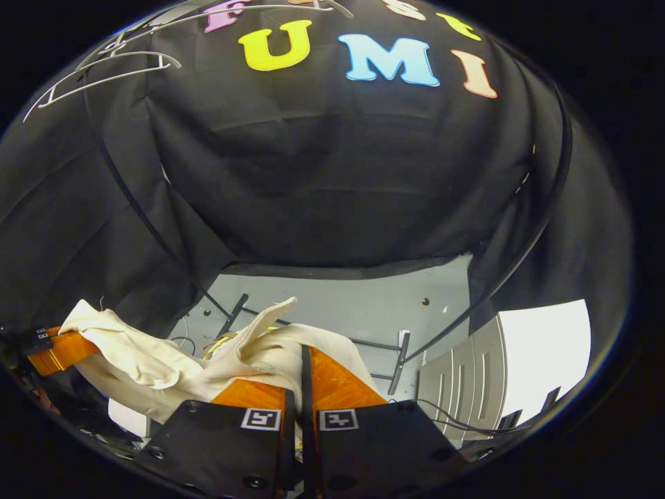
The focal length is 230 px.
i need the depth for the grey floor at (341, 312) 1.068 meters
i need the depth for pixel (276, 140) 0.713 meters
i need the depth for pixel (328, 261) 1.225 meters
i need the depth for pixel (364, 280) 1.221 meters
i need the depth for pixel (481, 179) 0.832 meters
